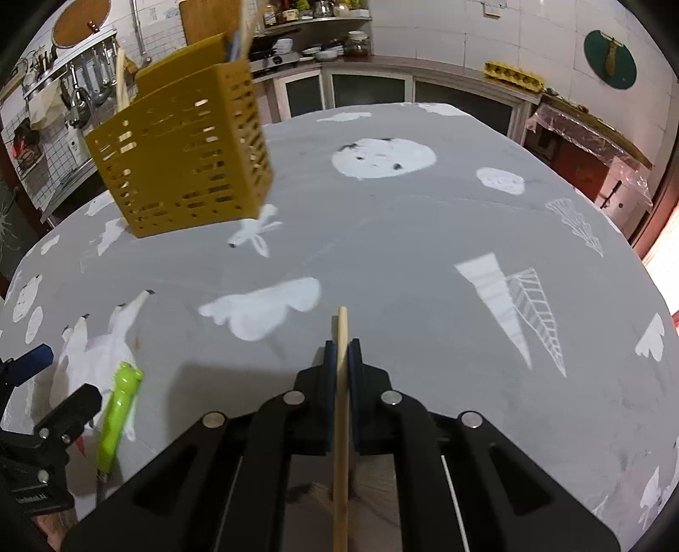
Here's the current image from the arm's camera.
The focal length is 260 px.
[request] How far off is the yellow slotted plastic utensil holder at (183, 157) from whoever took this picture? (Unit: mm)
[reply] 160 millimeters
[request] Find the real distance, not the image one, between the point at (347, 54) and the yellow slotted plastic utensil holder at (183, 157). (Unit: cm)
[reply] 183.9 centimeters
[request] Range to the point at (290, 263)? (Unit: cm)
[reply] 17.3 centimeters
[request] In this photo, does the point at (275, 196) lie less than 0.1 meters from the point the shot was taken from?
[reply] No
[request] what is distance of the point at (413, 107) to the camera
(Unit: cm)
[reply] 36.3 centimeters
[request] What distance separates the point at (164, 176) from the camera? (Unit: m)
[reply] 0.169 meters
